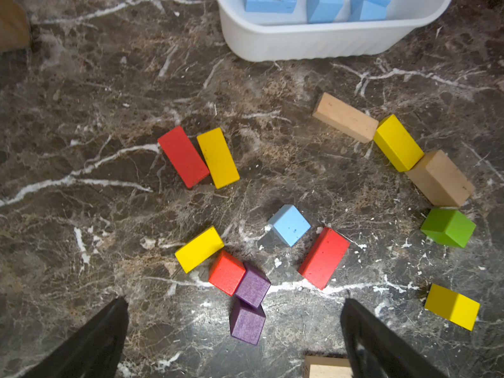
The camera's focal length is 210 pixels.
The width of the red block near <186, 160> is 2.9 cm.
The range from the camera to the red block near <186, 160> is 23.3 cm.
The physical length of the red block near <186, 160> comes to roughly 6.1 cm.
